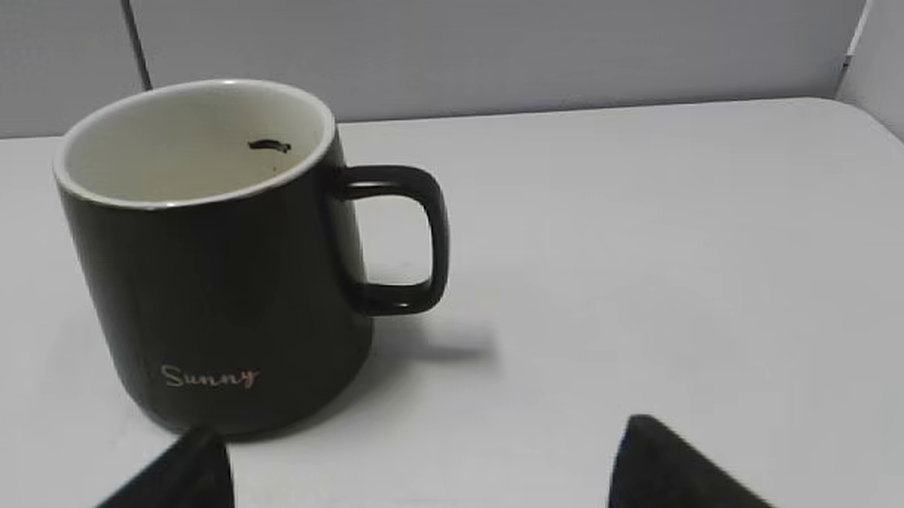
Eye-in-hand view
what correction lines the end effector up with the mug near (222,260)? horizontal and vertical
Options: left 5.2 cm, then up 0.9 cm | right 5.2 cm, then up 0.9 cm
left 5.2 cm, then up 0.9 cm
Quick check: fingertips to the mug near (222,260), along the approach axis, how far?
Options: 2.5 cm | 4.6 cm | 1.3 cm | 8.7 cm
8.7 cm
